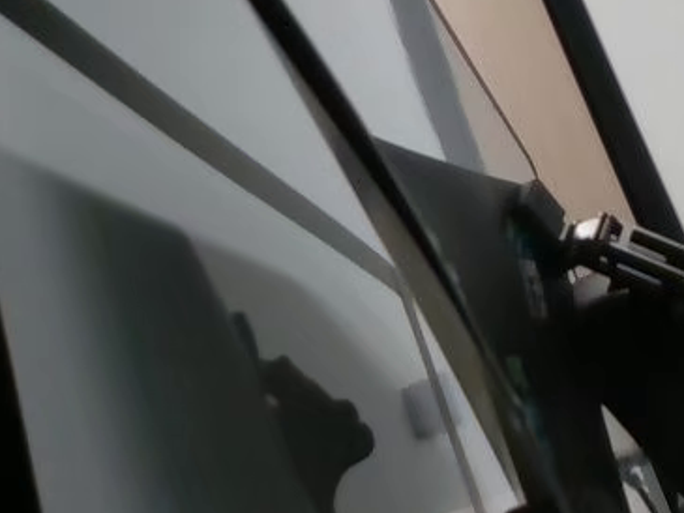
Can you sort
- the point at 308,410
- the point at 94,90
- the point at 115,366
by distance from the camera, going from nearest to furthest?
the point at 115,366
the point at 94,90
the point at 308,410

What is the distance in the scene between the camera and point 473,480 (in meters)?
0.463

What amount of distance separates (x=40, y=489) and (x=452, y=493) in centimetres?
26.8

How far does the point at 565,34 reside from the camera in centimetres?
170.4

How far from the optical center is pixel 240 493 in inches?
9.63

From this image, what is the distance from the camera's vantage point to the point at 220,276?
288 millimetres

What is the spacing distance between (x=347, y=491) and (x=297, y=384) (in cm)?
3.4

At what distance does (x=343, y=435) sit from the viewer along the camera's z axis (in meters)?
0.328

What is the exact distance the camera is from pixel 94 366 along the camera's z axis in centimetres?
20.8

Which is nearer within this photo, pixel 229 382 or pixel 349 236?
pixel 229 382

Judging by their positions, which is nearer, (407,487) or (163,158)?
(163,158)

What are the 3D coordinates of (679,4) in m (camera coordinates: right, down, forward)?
(0.489, -0.364, 1.692)

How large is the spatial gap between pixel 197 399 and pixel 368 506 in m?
0.097

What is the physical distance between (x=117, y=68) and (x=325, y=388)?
11.1 centimetres

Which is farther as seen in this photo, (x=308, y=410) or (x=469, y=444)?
(x=469, y=444)

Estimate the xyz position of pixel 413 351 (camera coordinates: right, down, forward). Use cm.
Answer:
(2.9, 3.8, 45.5)

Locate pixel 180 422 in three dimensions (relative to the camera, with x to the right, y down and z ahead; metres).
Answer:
(-0.033, 0.034, 0.231)

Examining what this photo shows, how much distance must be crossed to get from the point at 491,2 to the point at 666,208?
41.1 centimetres

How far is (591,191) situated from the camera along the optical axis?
1.635 m

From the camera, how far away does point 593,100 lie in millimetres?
1670

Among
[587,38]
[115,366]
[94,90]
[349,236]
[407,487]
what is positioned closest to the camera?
[115,366]

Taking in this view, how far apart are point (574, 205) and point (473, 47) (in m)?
0.293

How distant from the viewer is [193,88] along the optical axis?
32.9 cm
